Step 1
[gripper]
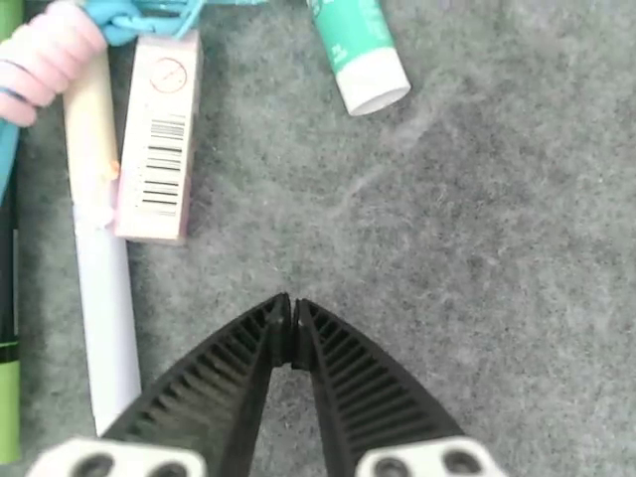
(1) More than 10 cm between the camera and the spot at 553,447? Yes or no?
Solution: Yes
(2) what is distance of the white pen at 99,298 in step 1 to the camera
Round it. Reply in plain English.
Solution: Close to 13 cm.
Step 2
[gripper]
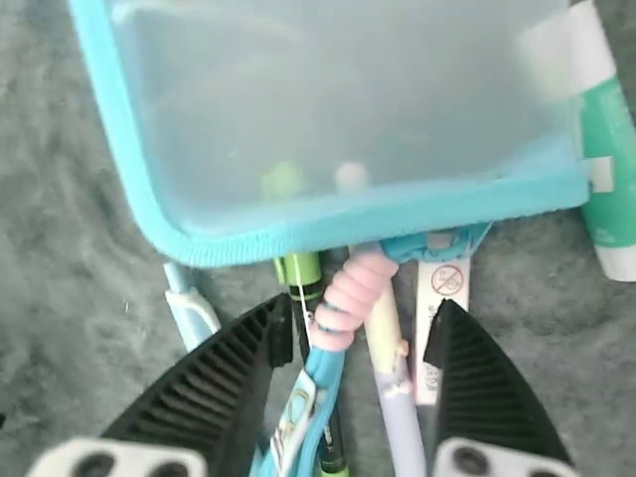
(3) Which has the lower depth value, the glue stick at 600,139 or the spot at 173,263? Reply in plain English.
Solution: Looks like the glue stick at 600,139.
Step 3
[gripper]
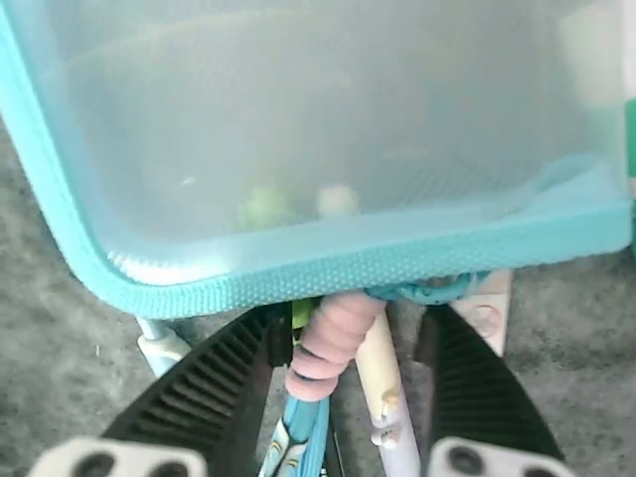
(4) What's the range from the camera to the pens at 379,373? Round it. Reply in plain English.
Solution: Maybe 14 cm.
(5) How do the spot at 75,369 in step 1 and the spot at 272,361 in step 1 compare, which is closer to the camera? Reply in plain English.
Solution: It's the spot at 272,361 in step 1.
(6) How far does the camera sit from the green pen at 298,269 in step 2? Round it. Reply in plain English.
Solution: Estimated at 15 cm.
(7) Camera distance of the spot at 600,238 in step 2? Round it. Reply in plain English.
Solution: I'd estimate 14 cm.
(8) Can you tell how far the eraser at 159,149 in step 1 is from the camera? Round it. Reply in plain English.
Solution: Somewhere near 14 cm.
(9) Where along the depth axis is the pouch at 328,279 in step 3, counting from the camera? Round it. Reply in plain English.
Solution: It's roughly 12 cm from the lens.
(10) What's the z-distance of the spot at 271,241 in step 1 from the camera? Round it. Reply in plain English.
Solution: Close to 15 cm.
